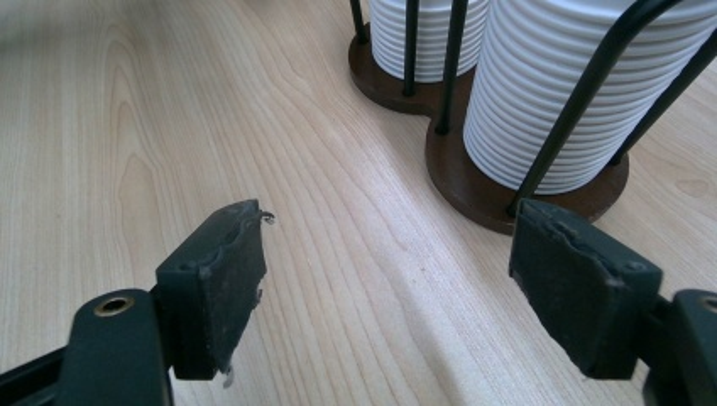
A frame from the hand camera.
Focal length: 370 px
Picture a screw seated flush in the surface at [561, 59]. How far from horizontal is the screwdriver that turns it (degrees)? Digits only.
0

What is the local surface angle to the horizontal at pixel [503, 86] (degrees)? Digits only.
89

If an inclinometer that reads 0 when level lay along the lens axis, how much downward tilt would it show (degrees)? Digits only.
58

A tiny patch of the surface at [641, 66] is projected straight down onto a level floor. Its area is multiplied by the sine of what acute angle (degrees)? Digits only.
1

